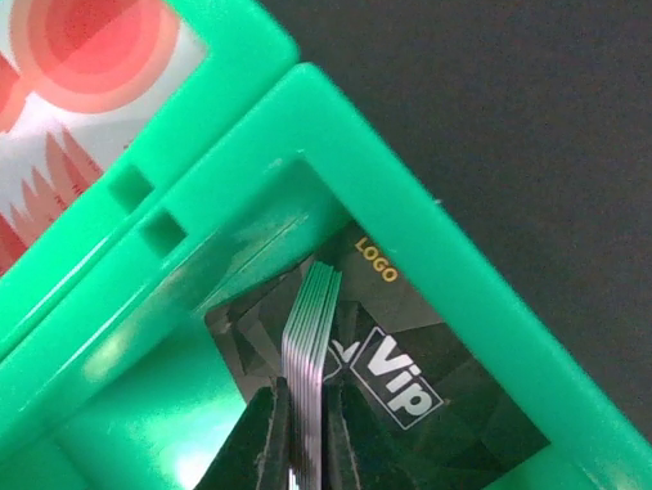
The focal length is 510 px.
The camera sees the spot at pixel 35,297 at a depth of 9 centimetres.
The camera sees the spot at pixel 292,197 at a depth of 10 centimetres.
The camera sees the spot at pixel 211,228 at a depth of 8 centimetres.
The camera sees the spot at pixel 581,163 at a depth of 14 centimetres.
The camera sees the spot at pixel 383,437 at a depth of 7 centimetres.
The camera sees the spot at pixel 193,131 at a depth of 8 centimetres.
